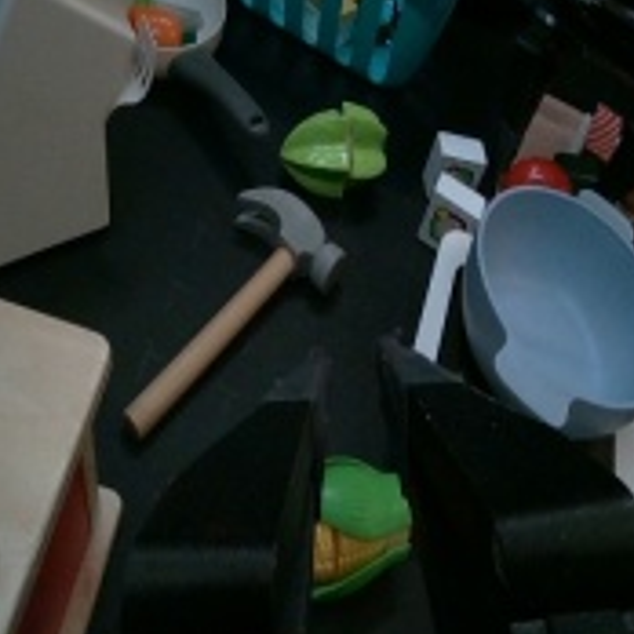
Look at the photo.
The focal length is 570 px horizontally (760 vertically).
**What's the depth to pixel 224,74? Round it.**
About 0.40 meters from the camera.

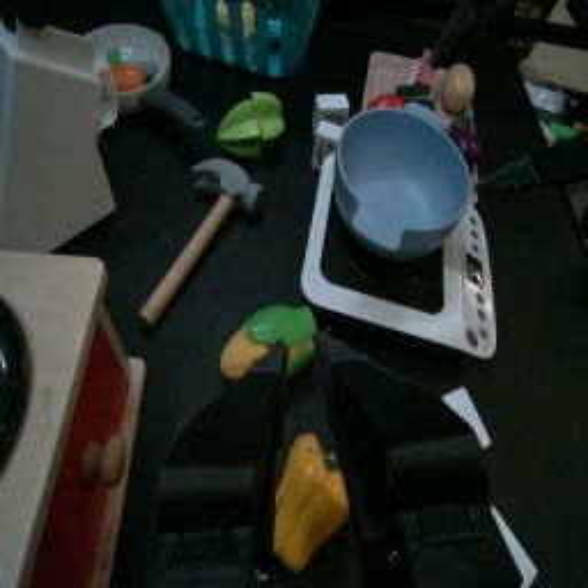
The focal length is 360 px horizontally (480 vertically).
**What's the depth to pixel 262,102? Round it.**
About 0.40 meters from the camera.

